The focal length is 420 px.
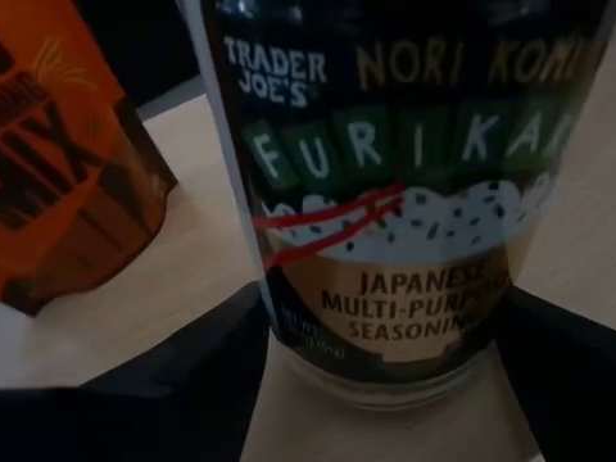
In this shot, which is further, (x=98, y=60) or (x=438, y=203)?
(x=98, y=60)

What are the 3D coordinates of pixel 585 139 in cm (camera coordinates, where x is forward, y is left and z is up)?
(13.8, -9.8, 3.2)

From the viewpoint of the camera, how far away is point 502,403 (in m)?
0.099

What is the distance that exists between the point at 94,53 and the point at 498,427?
6.05 inches

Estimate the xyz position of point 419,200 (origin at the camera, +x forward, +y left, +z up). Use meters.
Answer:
(0.059, -0.016, 0.004)

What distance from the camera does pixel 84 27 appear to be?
126mm

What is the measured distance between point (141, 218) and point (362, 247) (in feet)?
0.389

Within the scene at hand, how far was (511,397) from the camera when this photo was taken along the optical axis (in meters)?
0.100

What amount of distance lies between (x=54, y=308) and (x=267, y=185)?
129mm

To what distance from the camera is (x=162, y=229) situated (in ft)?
0.547

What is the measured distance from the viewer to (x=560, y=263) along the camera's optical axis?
11.5 centimetres

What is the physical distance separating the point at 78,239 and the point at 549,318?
144mm

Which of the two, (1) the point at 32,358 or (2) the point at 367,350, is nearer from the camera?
(2) the point at 367,350

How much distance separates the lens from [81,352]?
14.3 centimetres

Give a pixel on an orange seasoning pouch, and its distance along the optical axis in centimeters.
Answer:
(23, 143), 12.4 centimeters

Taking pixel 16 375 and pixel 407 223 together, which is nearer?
pixel 407 223

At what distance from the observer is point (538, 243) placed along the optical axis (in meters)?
0.120

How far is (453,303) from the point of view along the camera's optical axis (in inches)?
2.95
